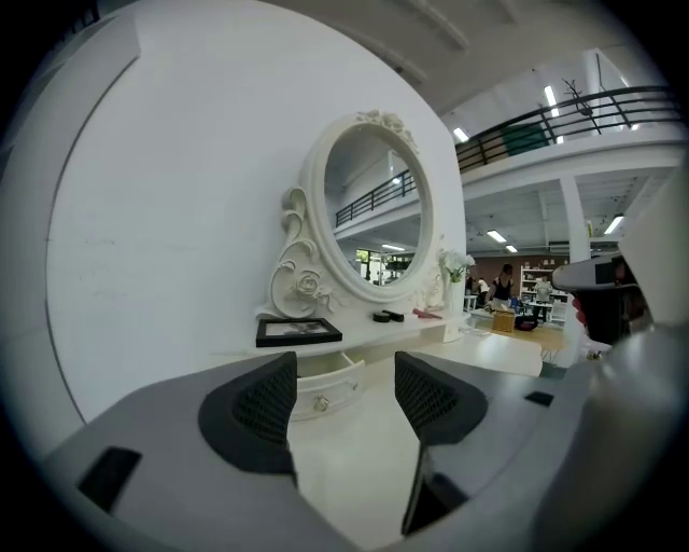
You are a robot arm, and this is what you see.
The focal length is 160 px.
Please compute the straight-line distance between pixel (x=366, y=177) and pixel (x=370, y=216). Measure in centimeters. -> Best guess: 13.7 cm.
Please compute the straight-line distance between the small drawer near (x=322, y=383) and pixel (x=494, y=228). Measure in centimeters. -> Best guess: 511.0 cm.
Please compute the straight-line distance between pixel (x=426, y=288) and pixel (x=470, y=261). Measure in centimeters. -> Best guess: 26.3 cm.
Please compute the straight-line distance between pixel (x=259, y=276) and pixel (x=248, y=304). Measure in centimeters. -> Best guess: 7.4 cm.
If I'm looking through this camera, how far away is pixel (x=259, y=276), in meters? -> Depth: 0.362 m.
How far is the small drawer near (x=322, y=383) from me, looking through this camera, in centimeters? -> Around 20.2 cm.
